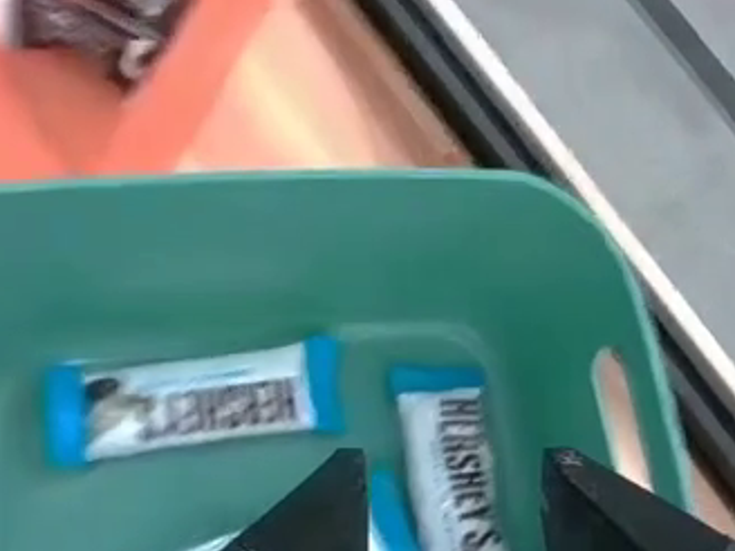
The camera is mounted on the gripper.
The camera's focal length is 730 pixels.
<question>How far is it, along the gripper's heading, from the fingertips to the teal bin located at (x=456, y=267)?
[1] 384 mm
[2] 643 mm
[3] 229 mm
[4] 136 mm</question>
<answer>[4]</answer>
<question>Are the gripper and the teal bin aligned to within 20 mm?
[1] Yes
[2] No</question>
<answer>[1]</answer>
